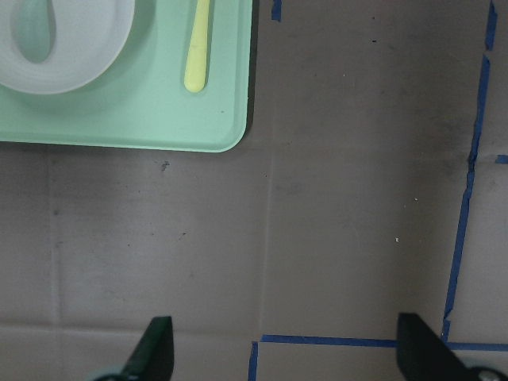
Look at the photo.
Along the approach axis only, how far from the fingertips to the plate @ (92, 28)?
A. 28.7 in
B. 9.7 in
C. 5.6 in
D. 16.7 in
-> B. 9.7 in
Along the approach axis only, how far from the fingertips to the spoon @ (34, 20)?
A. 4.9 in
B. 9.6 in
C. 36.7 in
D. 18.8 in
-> B. 9.6 in
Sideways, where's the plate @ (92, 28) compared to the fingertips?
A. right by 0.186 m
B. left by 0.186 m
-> B. left by 0.186 m
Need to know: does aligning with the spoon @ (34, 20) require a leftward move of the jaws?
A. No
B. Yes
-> B. Yes
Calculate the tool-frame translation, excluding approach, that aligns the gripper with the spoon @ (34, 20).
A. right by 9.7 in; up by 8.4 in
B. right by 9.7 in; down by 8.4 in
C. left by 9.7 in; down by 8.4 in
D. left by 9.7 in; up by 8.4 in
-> D. left by 9.7 in; up by 8.4 in
